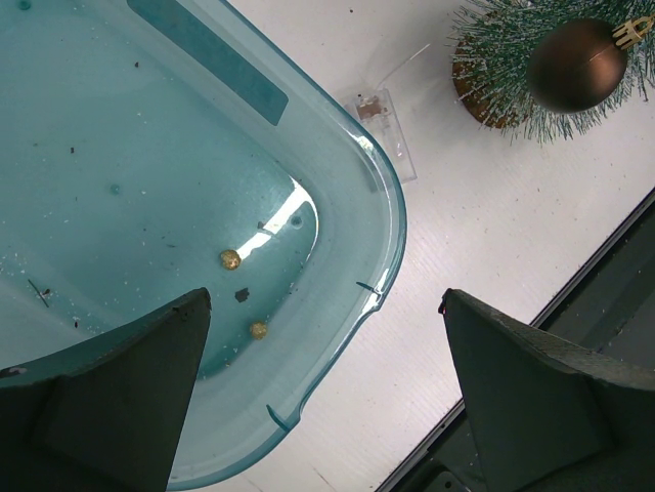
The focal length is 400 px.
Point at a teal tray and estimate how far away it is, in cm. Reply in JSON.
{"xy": [167, 142], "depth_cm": 29.4}
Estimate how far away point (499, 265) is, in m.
0.375
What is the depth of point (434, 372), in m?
0.363
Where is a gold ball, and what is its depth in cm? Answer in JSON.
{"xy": [230, 258], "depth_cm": 30.6}
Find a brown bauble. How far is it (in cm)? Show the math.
Pixel: (576, 66)
Edges: (556, 29), (595, 104)
Size in pixels = sqrt((595 - 556)^2 + (104 - 29)^2) = 85 px
True size ≈ 4.4 cm
Distance from the camera = focal length * true size / size in pixels = 400 * 4.4 / 85 = 20.7 cm
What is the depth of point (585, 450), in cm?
6.7
